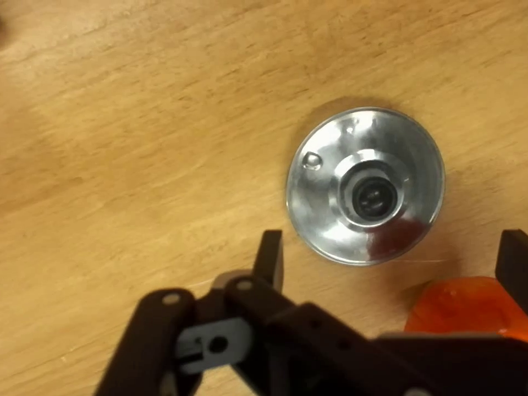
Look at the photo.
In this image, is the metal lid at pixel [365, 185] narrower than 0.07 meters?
nope
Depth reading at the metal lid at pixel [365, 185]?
about 0.218 meters
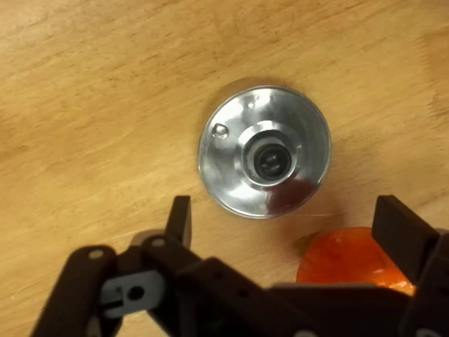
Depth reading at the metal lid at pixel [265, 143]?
about 0.226 meters
